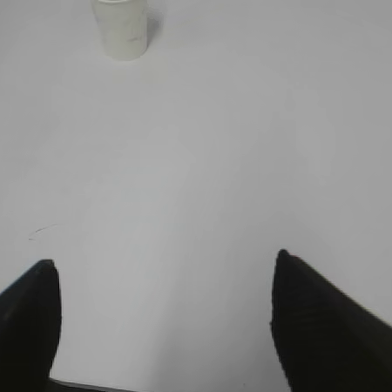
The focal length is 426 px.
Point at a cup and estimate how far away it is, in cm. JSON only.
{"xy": [120, 28], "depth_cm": 47.3}
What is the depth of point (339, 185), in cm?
40.8
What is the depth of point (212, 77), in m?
0.50
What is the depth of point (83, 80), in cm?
50.2
